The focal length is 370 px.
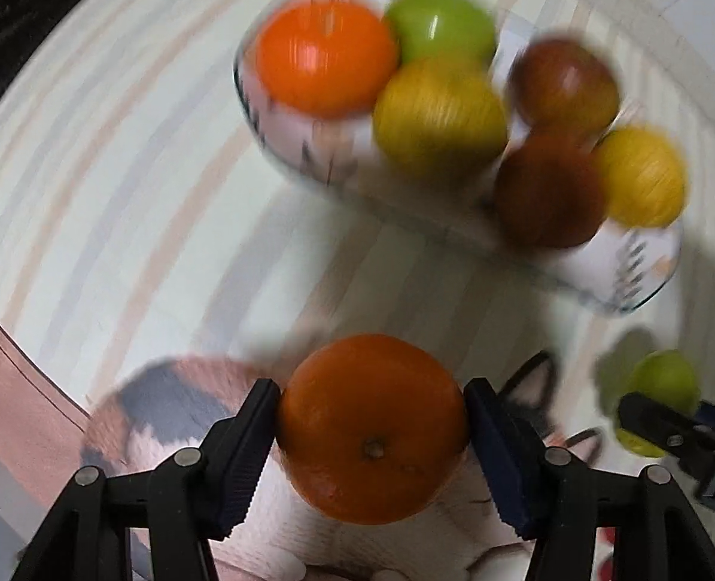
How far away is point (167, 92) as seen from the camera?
0.546 ft

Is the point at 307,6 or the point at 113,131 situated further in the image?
the point at 113,131

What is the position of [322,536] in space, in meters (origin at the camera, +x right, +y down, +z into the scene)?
(-0.019, 0.124, 0.155)

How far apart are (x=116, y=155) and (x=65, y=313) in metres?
0.089

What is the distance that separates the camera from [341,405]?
0.094 meters

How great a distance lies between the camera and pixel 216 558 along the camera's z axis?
0.147 metres

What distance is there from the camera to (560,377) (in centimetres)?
17.7

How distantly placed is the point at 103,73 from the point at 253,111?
0.442 ft

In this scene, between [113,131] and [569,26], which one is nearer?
[113,131]

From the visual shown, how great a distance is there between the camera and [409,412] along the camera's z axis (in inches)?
3.68

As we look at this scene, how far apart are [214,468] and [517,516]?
66 mm

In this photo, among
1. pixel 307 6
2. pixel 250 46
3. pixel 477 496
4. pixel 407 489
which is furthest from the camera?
pixel 477 496

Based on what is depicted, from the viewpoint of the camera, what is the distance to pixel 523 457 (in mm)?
70

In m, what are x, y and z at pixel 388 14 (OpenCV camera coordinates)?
(0.013, -0.128, 0.135)

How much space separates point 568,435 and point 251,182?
0.220m

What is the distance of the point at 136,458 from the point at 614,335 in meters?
0.278

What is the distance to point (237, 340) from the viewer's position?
16.1 cm

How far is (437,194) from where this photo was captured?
0.164 meters

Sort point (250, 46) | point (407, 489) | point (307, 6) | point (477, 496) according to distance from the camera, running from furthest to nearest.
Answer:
point (477, 496), point (250, 46), point (307, 6), point (407, 489)

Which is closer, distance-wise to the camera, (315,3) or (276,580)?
(315,3)

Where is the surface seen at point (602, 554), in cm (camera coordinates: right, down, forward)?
(17.7, 19.5, 17.0)

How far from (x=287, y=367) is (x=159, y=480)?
101 millimetres

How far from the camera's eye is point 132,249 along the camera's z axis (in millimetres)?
158
